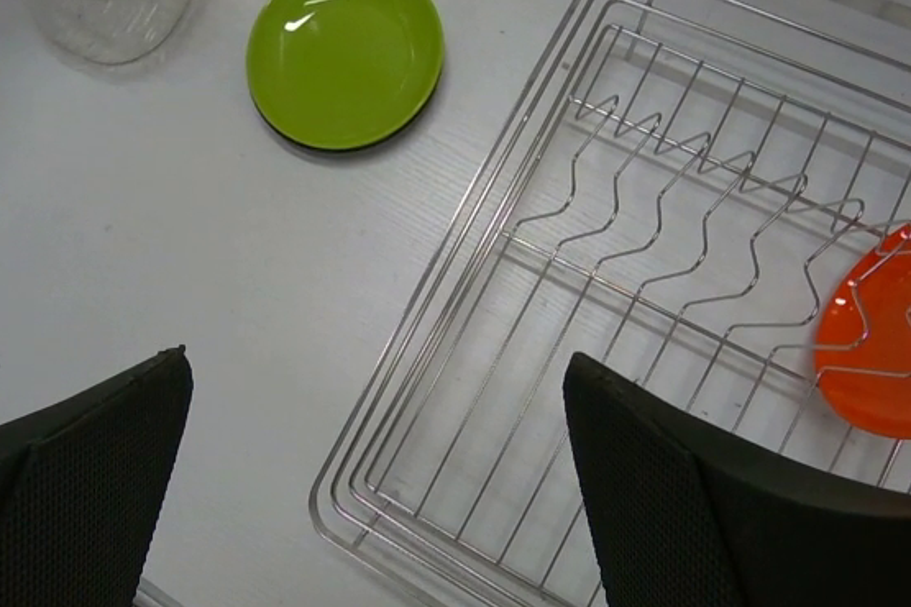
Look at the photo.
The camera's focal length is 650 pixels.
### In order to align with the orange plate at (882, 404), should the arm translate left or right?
Right

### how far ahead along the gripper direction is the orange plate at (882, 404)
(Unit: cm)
10.0 centimeters

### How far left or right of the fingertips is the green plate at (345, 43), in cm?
Left 4.1 centimeters

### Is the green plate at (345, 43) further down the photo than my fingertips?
No

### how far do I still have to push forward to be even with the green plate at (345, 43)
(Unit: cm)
38.2 centimeters

